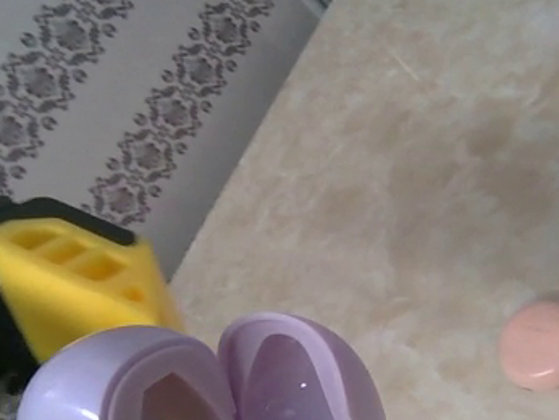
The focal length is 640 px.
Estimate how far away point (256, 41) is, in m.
0.785
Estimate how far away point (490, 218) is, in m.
0.424
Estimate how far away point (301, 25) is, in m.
0.820
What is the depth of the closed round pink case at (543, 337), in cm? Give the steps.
Real span ≈ 5.0 cm
Opposite edges: (536, 299), (554, 389)
Span in the image = sqrt((554 - 536)^2 + (389 - 299)^2) = 92 px
Distance = focal length * real span / span in the image = 640 * 5.0 / 92 = 34.8 cm
